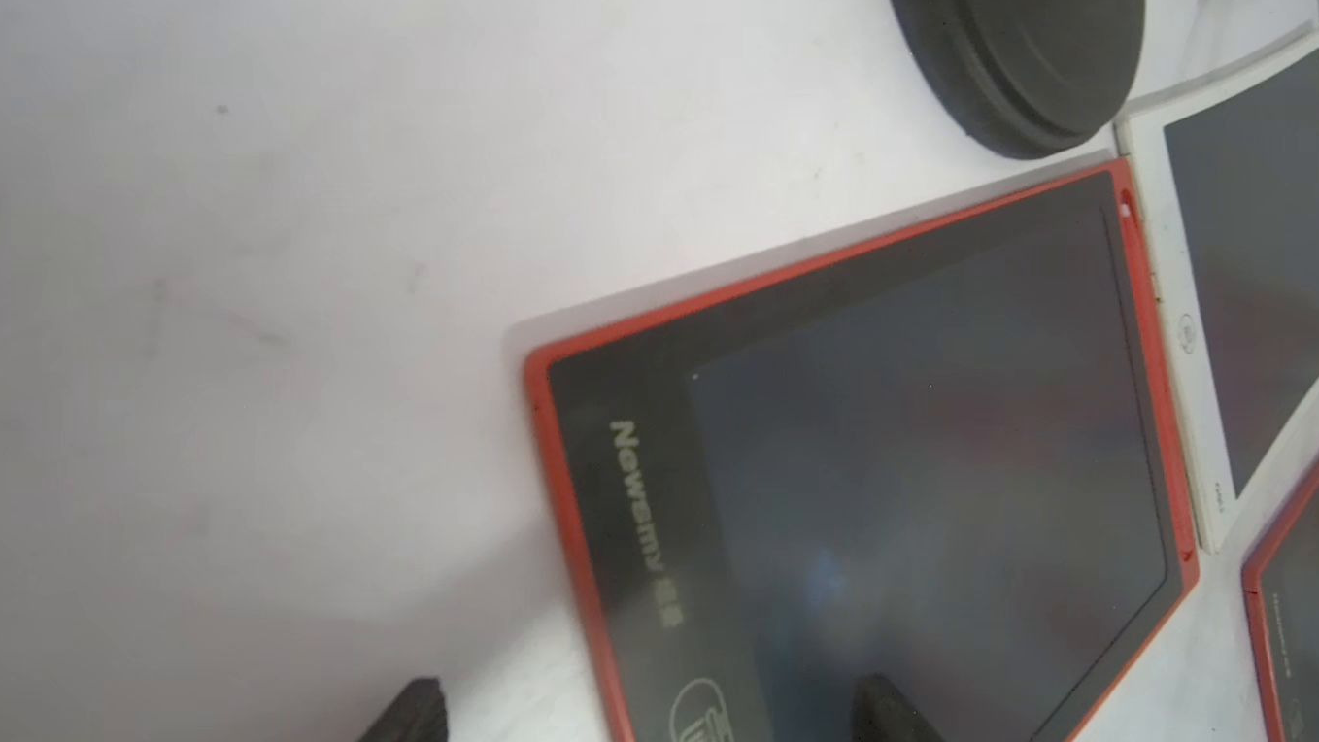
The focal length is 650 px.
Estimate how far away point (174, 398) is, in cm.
8.2
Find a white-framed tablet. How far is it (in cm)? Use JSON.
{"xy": [1242, 164], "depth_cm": 27.4}
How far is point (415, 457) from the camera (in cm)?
9.6
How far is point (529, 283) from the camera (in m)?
0.11
